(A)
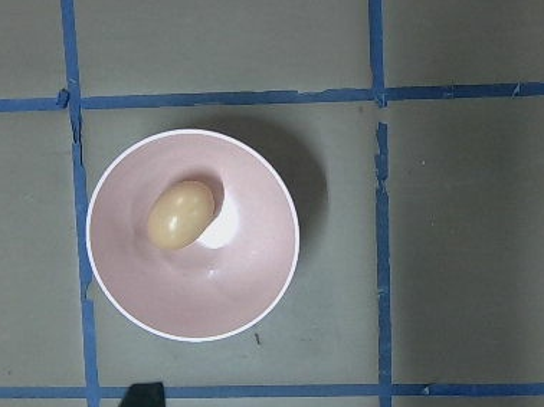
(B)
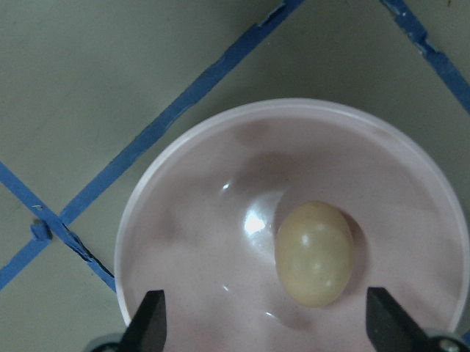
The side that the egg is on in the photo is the right.
